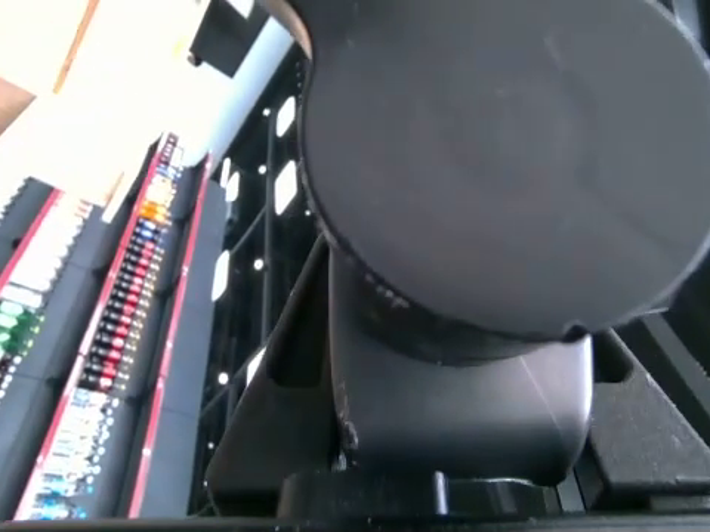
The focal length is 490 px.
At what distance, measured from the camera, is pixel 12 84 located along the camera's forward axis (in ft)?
2.92

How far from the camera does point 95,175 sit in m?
1.05

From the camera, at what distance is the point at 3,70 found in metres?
0.89

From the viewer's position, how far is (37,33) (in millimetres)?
866

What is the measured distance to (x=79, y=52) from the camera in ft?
2.96

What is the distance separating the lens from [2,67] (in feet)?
2.91

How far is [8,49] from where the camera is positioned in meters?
0.87

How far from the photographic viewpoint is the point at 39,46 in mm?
879
